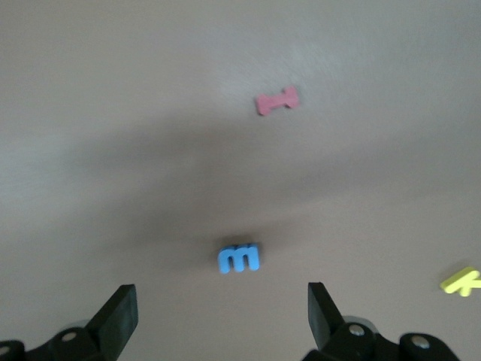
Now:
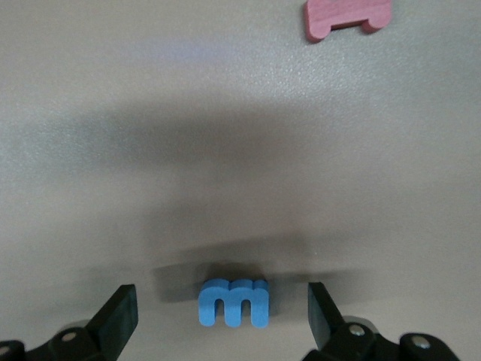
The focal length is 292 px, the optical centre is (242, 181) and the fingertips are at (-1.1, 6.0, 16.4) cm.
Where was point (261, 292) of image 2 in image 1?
[253, 249]
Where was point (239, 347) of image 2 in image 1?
[244, 282]
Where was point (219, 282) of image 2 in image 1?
[229, 247]
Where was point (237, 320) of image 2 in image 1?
[241, 267]
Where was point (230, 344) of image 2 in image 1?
[239, 282]
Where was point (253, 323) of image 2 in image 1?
[251, 267]
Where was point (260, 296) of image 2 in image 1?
[253, 251]
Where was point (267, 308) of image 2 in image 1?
[257, 257]
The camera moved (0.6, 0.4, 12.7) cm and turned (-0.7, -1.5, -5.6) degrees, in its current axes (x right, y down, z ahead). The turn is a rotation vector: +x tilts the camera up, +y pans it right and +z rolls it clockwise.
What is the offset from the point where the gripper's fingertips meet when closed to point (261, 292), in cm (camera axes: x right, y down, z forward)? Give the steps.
Same point in image 1: (253, 249)
Lens distortion: small
With the camera's turn undone = (253, 249) rotated by (0.7, 1.5, 5.6) degrees = (254, 246)
Shift in y = 246 − 292 = -46 px
Pixels from centre = 246 − 181 = 65 px
Depth = (focal length × move down − pixels from centre × move ahead) / shift = (292 × 0.4 − 65 × 12.7) / (-46) = (116.8 − 825.5) / (-46) = -708.7 / (-46) = 15.4 cm
Right of the camera = (x − centre x) × depth / focal length = (261 − 242) × 15.4 / 292 = 1.0 cm
Down from the camera = (y − centre y) × depth / focal length = (292 − 181) × 15.4 / 292 = 5.9 cm
Offset = (right, down, depth) − fingertips = (1.0, 5.9, 15.4) − (-1.1, 6.0, 16.4) = (2.1, -0.1, -1.0) cm
If I closed now, would that point be between the fingertips? maybe
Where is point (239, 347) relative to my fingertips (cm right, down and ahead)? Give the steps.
Same point in image 1: (244, 282)
Lens distortion: small
With the camera's turn undone = (244, 282) rotated by (0.7, 1.5, 5.6) degrees = (242, 278)
Shift in y = 278 − 347 = -69 px
Pixels from centre = 278 − 181 = 97 px
Depth = (focal length × move down − pixels from centre × move ahead) / shift = (292 × 0.4 − 97 × 12.7) / (-69) = (116.8 − 1231.9) / (-69) = -1115.1 / (-69) = 16.2 cm
Right of the camera = (x − centre x) × depth / focal length = (239 − 242) × 16.2 / 292 = -0.2 cm
Down from the camera = (y − centre y) × depth / focal length = (347 − 181) × 16.2 / 292 = 9.2 cm
Offset = (right, down, depth) − fingertips = (-0.2, 9.2, 16.2) − (-1.1, 6.0, 16.4) = (0.9, 3.2, -0.2) cm
If I closed now, would that point be between the fingertips? no
